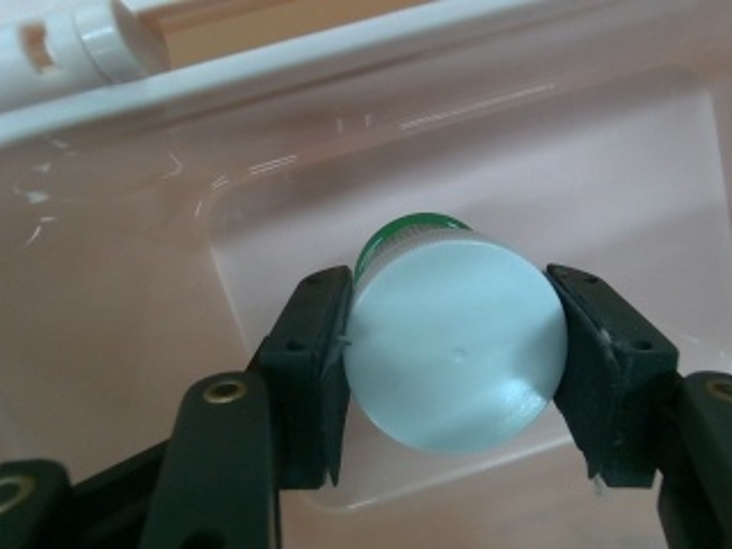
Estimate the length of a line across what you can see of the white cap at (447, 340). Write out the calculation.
Real span ≈ 3.9 cm
Opposite edges: (348, 340), (566, 340)
Span in pixels = 566 − 348 = 218 px
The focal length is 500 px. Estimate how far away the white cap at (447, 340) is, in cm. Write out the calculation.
Distance = focal length × real span ÷ span in pixels = 500 × 3.9 ÷ 218 = 8.9 cm
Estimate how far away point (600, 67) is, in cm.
18.7
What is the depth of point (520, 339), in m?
0.090
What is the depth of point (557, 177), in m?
0.194
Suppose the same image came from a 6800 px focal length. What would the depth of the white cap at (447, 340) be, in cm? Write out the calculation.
Distance = focal length × real span ÷ span in pixels = 6800 × 3.9 ÷ 218 = 121.7 cm
